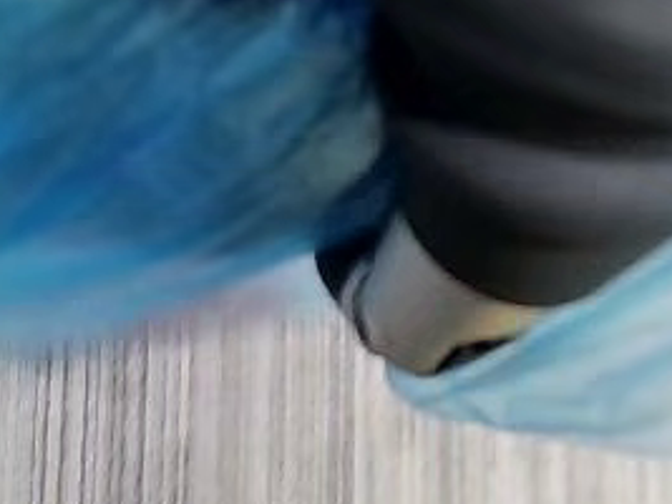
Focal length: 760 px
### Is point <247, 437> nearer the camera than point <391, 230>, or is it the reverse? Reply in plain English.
Out of point <247, 437> and point <391, 230>, closest to the camera is point <391, 230>.

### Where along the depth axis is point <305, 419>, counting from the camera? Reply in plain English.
The photo places point <305, 419> at a depth of 638 mm.

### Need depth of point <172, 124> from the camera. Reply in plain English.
The z-distance from the camera to point <172, 124> is 95 mm.

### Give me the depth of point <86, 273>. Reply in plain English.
The distance between the lens and point <86, 273> is 110 mm.

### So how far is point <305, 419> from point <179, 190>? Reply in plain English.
The 3D distance between point <305, 419> and point <179, 190> comes to 559 mm.

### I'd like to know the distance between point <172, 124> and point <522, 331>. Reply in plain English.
Point <172, 124> and point <522, 331> sit about 51 mm from each other.

